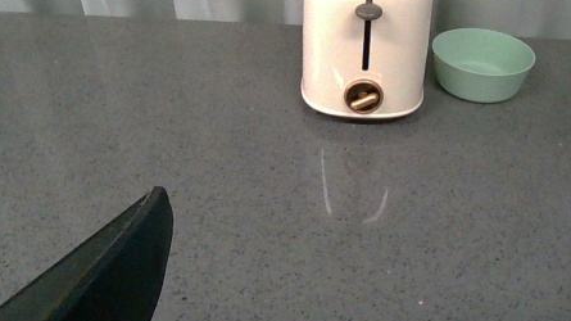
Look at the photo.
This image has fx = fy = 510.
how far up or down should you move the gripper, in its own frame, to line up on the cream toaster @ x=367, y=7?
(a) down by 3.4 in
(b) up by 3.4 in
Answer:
(a)
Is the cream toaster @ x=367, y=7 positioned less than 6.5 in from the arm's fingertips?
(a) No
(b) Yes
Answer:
(a)
